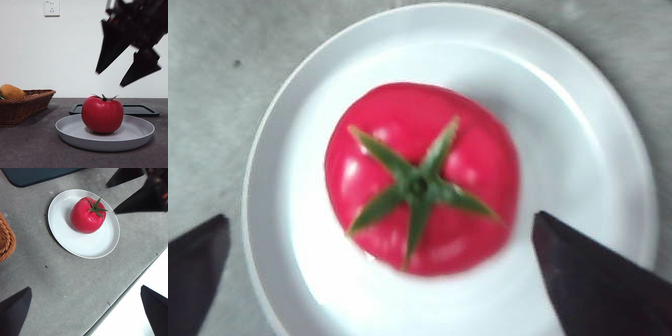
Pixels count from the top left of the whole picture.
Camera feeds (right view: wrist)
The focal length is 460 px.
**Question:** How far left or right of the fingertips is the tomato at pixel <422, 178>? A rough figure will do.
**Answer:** Right by 14 mm

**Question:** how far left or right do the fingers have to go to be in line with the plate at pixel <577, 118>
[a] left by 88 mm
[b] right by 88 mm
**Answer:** b

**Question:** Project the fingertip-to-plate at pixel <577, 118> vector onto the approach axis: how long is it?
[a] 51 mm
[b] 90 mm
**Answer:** b

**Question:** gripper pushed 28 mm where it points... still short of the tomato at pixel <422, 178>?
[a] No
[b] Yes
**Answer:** b

